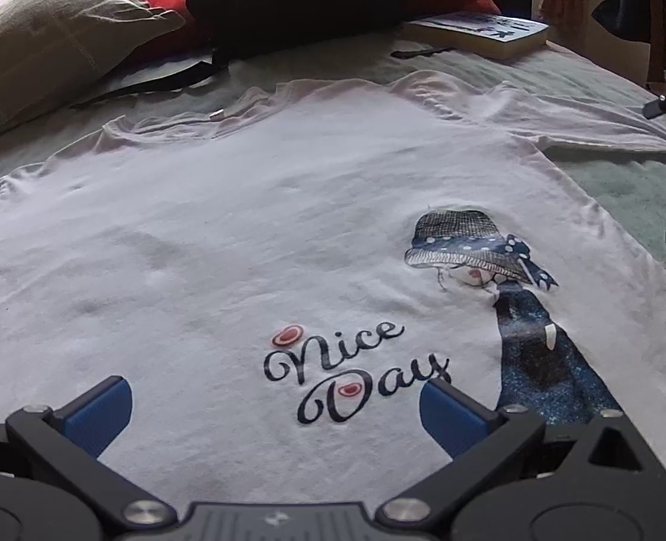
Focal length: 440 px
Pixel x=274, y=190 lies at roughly 28.6 cm from the camera.
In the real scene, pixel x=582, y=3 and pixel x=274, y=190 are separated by 209.8 cm, point to point.
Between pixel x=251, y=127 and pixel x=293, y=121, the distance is 3.8 cm.
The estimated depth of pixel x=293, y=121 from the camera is 37.3 cm.
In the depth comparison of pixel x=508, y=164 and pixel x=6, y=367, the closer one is pixel x=6, y=367.
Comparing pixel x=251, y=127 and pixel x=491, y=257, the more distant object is pixel x=251, y=127.
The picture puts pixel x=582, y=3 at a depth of 152.9 cm.
